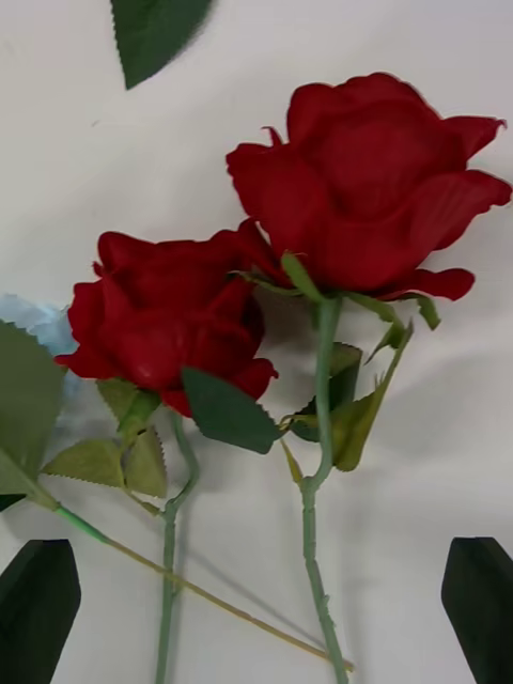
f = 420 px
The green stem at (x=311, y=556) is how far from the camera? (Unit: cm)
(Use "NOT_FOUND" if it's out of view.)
Approx. 19.7cm.
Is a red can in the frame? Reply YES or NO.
NO.
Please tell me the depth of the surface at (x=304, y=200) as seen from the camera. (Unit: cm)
Approx. 12.6cm.
